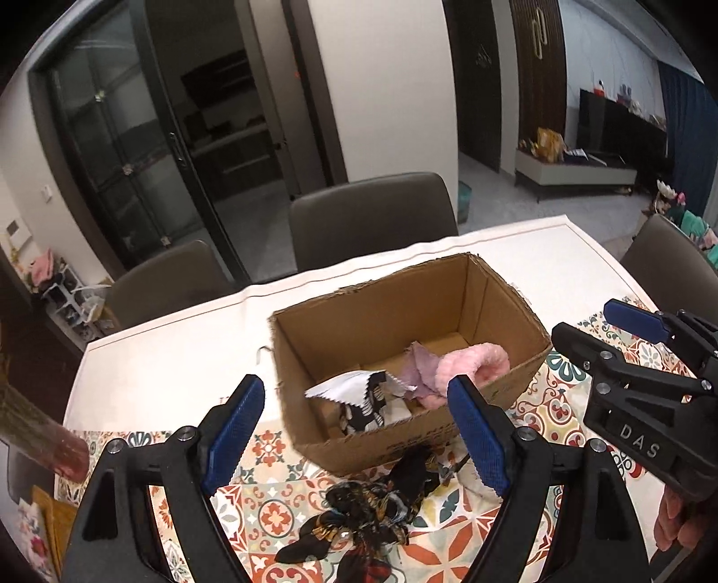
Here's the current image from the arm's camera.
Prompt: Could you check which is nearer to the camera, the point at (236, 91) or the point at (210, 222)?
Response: the point at (210, 222)

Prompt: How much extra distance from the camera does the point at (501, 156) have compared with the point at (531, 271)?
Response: ~5.8 ft

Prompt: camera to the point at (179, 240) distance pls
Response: ~4.4 ft

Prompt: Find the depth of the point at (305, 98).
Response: ~3.3 ft

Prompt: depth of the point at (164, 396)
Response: ~1.3 ft

